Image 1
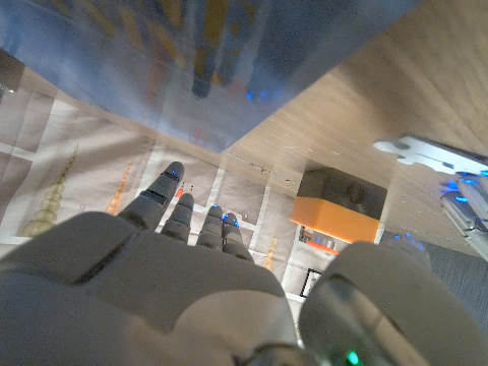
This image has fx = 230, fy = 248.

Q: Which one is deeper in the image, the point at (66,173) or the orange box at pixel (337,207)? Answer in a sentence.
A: Of the orange box at pixel (337,207) and the point at (66,173), the one sitting further away is the point at (66,173).
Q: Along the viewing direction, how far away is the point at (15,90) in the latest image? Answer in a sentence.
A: By my estimate, the point at (15,90) in the latest image is 0.206 meters from the camera.
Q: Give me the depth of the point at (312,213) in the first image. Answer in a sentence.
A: Looking through the camera, the point at (312,213) in the first image is about 0.245 meters away.
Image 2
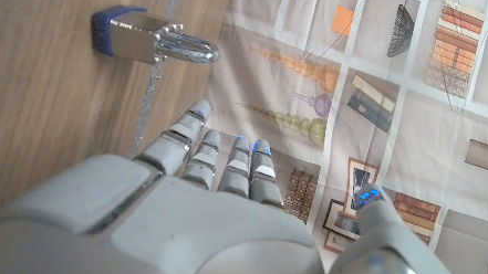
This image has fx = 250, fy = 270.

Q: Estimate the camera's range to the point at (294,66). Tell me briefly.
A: The point at (294,66) sits 0.521 meters from the camera.
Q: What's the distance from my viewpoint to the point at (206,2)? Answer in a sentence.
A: The camera is separated from the point at (206,2) by 0.385 meters.
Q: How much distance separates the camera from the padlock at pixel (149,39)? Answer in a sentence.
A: From the lens, the padlock at pixel (149,39) is about 0.165 meters away.
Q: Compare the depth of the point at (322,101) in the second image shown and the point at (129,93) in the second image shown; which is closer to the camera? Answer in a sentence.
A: From the camera's viewpoint, the closer of the point at (322,101) in the second image shown and the point at (129,93) in the second image shown is the point at (129,93) in the second image shown.
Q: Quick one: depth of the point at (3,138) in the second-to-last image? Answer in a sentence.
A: The estimated depth of the point at (3,138) in the second-to-last image from the camera is 0.454 meters.
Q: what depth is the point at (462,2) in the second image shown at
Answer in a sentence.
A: The depth of the point at (462,2) in the second image shown is 0.510 meters.
